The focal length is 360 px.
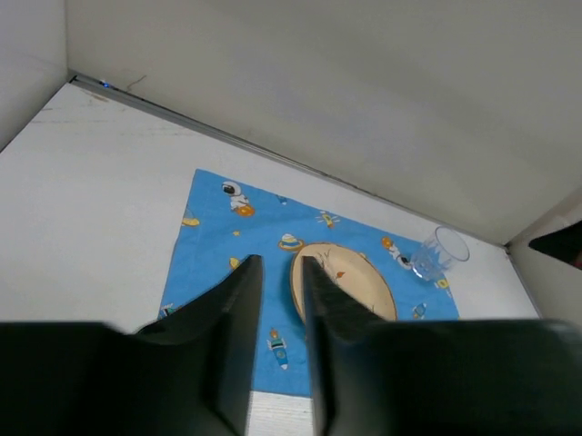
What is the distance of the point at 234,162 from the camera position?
0.694m

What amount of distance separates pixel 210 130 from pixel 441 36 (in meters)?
0.463

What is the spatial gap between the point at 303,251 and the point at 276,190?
6.22 inches

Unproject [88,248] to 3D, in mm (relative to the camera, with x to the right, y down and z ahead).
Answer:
(-261, 32, 449)

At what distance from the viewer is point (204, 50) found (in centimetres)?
63.0

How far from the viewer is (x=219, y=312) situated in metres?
0.085

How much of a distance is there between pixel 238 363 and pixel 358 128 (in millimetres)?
710

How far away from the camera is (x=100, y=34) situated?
0.609 metres

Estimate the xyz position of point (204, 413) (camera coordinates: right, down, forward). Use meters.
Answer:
(-0.018, 0.037, 0.069)

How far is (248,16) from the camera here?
0.591 meters

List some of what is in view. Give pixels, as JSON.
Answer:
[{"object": "plate", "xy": [343, 281]}]

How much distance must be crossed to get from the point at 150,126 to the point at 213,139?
119 mm

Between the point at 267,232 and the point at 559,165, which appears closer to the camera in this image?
the point at 267,232

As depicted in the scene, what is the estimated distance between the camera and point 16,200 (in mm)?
447

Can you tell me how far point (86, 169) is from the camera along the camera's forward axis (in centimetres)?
52.8

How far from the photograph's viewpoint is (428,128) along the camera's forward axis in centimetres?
75.3

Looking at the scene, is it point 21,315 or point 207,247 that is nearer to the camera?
point 21,315

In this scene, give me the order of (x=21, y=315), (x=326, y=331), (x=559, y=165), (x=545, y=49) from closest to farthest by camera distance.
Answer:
(x=326, y=331) < (x=21, y=315) < (x=545, y=49) < (x=559, y=165)
